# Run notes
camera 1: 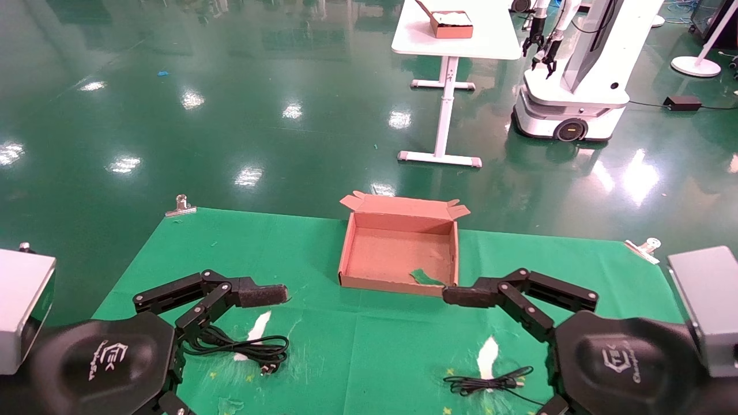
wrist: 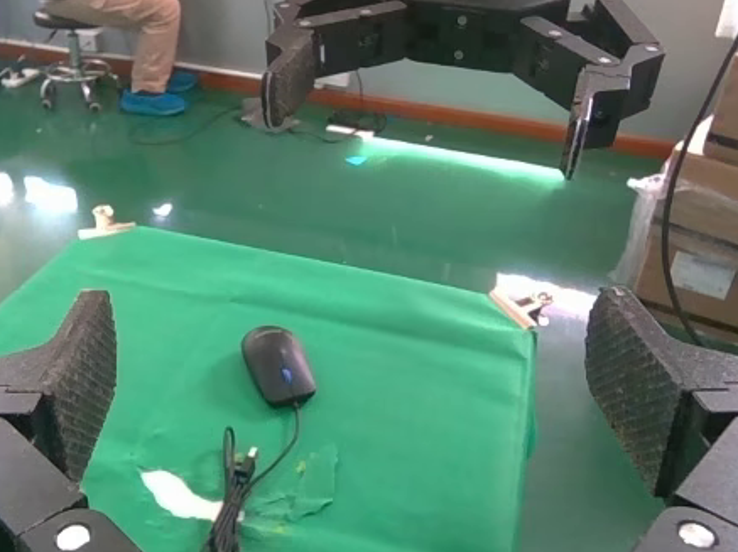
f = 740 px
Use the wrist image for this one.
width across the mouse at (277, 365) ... 6 centimetres
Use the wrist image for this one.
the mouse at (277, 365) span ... 9 centimetres
